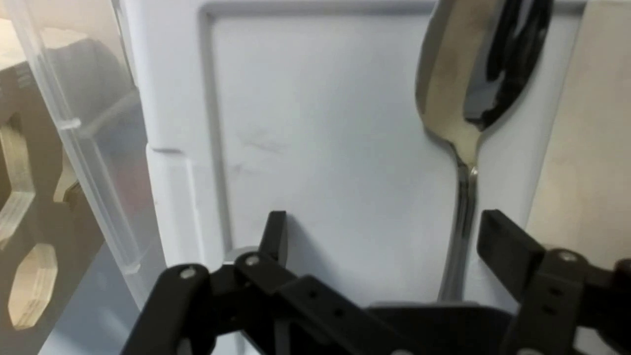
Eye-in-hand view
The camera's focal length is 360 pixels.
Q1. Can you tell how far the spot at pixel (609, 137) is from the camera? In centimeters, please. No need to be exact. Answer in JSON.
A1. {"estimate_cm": 12}

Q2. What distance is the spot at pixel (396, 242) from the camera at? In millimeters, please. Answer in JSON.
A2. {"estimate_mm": 172}

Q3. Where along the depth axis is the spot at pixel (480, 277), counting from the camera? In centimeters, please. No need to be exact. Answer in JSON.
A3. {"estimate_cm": 19}

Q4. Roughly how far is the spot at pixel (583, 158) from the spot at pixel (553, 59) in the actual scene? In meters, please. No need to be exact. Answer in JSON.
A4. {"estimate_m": 0.04}

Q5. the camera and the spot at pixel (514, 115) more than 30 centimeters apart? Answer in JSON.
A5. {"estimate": false}

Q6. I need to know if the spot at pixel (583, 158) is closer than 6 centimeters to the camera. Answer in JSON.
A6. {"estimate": false}

